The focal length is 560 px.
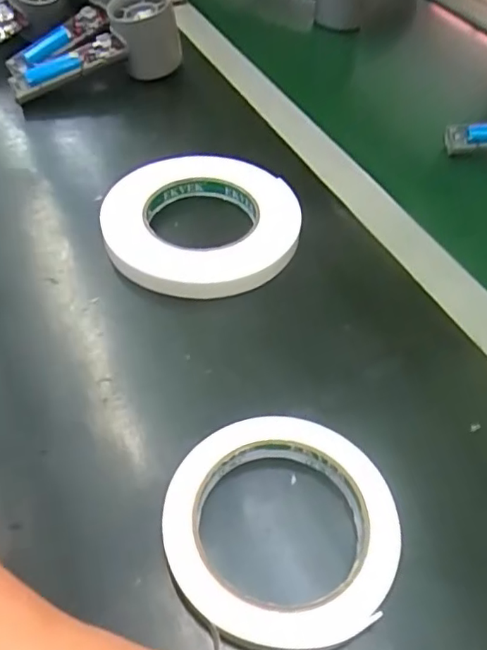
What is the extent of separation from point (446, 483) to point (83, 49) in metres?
0.468

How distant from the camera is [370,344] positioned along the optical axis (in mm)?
336

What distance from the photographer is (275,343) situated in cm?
34.2

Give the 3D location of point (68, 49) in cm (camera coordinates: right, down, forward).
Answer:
(-15.7, -24.5, 51.2)

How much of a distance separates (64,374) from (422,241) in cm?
23.6

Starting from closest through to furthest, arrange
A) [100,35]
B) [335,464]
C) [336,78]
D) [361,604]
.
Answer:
[361,604], [335,464], [100,35], [336,78]

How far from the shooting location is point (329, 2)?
0.629 m

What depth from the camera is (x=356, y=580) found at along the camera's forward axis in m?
0.235

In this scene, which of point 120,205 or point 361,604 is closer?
point 361,604

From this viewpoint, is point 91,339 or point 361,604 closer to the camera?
point 361,604

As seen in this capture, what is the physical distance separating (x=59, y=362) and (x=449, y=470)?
22.4 centimetres

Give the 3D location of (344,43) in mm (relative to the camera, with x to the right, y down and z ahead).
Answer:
(110, -307, 636)

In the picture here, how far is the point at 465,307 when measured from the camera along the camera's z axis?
1.152ft

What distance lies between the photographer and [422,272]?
0.363 m

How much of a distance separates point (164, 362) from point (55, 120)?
0.282m

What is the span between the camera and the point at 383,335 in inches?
13.34

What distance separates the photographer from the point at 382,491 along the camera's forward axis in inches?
10.28

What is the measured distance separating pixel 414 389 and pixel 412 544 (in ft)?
0.291

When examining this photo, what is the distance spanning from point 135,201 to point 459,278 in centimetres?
22.0

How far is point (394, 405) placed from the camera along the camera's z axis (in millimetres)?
312

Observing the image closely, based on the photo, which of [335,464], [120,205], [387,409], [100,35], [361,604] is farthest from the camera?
[100,35]

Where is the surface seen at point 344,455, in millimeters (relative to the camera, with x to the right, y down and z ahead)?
(50, 64, 272)

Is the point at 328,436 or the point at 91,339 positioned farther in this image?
the point at 91,339
